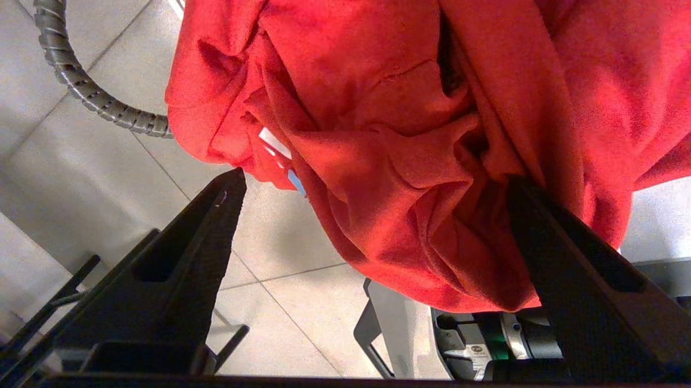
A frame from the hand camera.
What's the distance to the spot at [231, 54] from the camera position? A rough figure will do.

about 0.16 m

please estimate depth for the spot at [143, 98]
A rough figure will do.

about 0.63 m

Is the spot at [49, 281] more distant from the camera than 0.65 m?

yes

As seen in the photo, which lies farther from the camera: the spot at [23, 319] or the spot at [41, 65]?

the spot at [23, 319]

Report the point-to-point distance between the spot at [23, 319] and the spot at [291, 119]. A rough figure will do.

about 1.33 m

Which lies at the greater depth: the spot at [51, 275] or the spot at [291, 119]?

the spot at [51, 275]

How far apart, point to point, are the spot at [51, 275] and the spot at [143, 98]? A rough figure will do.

about 0.82 m

